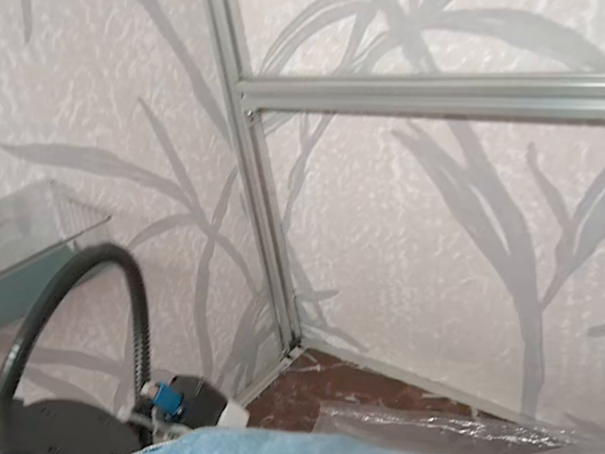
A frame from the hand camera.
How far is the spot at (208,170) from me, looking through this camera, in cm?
Approx. 84 cm.
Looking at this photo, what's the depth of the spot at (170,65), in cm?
Approx. 77 cm.
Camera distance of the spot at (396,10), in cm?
Approx. 68 cm.
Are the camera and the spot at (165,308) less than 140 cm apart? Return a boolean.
True
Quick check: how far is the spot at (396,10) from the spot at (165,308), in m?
Approx. 0.45 m.
